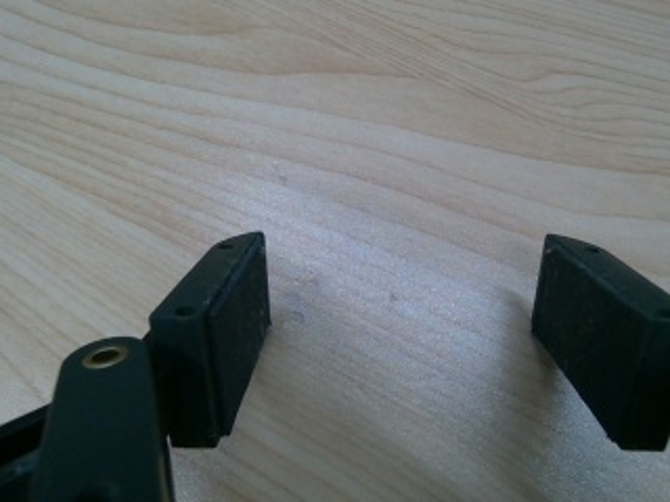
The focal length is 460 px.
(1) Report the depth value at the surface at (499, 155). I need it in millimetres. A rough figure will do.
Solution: 127 mm or so.
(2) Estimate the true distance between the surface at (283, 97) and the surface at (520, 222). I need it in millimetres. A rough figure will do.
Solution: Somewhere around 80 mm.
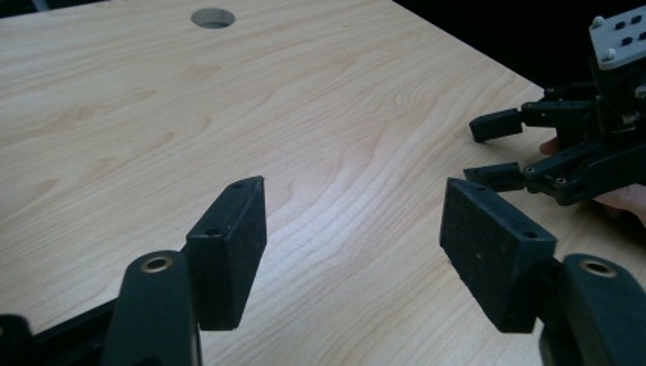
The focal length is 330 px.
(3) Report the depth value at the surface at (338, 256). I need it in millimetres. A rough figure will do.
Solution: 220 mm or so.
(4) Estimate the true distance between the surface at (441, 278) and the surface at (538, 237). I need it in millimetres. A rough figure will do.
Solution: Somewhere around 164 mm.
